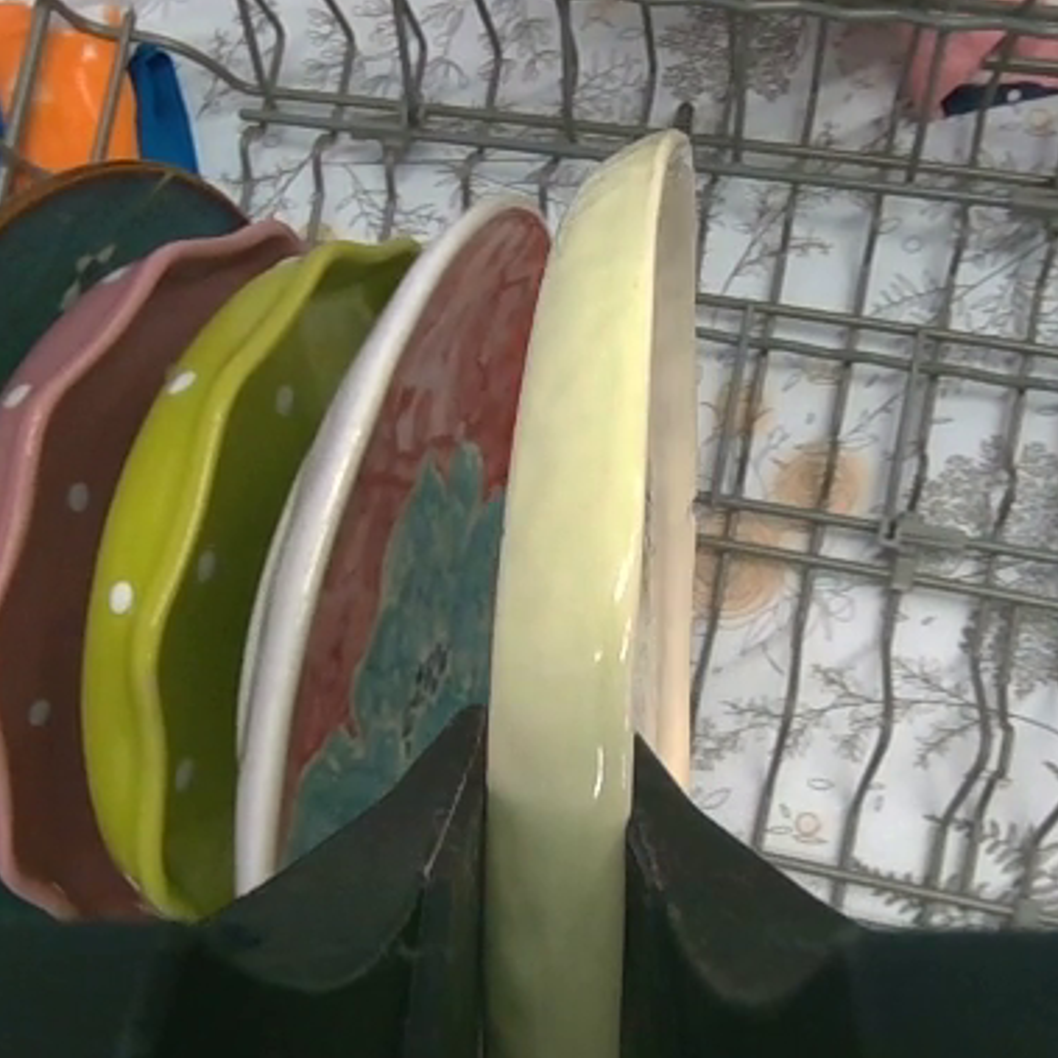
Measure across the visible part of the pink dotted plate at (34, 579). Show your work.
Physical span ≈ 13.9 cm
Edge pixels: (7, 886), (156, 250)
Apparent span = √((156 − 7)² + (886 − 250)²) = 653 px
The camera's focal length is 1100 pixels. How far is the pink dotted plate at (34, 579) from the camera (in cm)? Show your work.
Depth = focal length × physical span / apparent span = 1100 × 13.9 / 653 = 23.4 cm
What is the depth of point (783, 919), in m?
0.08
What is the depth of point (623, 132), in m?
0.39
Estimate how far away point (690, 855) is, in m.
0.09
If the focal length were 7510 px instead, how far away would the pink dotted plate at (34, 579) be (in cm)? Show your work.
Depth = focal length × physical span / apparent span = 7510 × 13.9 / 653 = 159.9 cm
